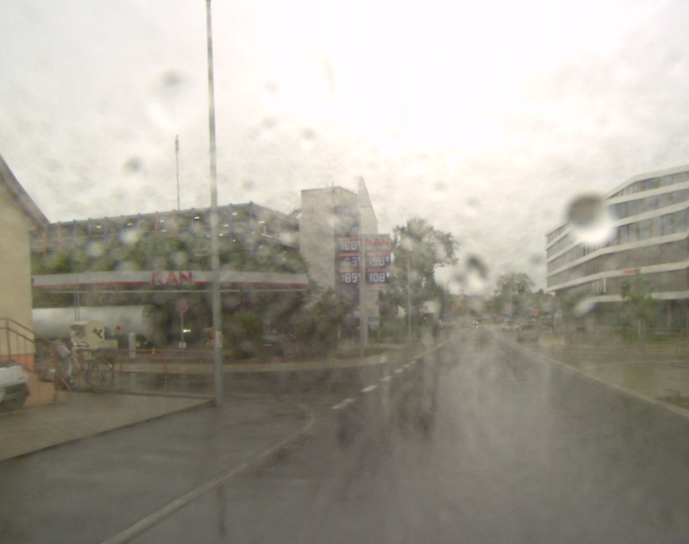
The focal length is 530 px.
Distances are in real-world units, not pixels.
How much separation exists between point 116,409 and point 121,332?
28.9 metres

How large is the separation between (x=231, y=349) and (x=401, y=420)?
18719mm

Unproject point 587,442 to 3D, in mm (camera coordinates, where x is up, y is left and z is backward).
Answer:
(-2461, -3535, -7079)

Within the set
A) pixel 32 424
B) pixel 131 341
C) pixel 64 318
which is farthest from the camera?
pixel 64 318

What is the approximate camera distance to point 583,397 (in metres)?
11.6

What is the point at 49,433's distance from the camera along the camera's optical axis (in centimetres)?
787

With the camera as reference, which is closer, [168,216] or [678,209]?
[168,216]

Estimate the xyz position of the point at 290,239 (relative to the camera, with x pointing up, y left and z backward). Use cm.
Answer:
(361, 591, -6583)

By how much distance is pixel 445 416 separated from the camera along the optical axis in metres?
9.85

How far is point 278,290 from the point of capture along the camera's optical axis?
46838mm

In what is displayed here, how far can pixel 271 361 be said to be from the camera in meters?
26.7

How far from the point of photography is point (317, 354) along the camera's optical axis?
1097 inches

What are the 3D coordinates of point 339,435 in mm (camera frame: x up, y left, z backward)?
(-2711, 25, -8495)

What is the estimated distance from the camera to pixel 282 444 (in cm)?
780

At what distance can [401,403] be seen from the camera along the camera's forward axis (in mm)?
11817

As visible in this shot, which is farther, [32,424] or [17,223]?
[17,223]

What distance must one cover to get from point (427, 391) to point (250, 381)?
15.2 m

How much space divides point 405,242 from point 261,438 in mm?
67544

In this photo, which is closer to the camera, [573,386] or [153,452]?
[153,452]

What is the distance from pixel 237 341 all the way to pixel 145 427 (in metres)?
18.8

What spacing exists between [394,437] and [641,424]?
4.19 metres

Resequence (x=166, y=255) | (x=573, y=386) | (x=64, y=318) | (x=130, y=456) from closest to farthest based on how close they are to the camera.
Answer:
(x=130, y=456)
(x=573, y=386)
(x=64, y=318)
(x=166, y=255)

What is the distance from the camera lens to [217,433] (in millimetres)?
8342
